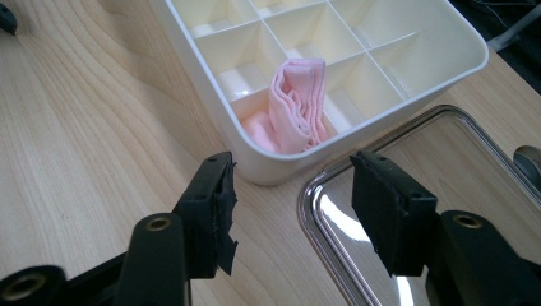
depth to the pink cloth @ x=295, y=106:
17 centimeters.
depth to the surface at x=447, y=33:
22 centimeters.
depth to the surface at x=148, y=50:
24 centimeters.
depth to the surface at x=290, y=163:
15 centimeters.
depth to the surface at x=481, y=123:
27 centimeters.
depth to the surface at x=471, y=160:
25 centimeters.
